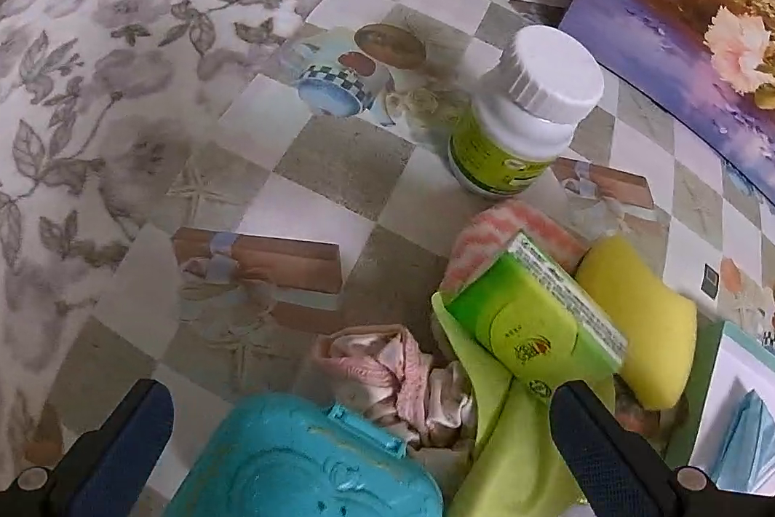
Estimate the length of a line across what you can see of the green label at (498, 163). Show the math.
True span: about 5.2 cm
Edge pixels: (452, 133), (529, 184)
Apparent span = sqrt((529 - 452)^2 + (184 - 133)^2) = 92 px
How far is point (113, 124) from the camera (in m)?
0.253
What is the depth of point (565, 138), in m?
0.202
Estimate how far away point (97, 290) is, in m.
0.218
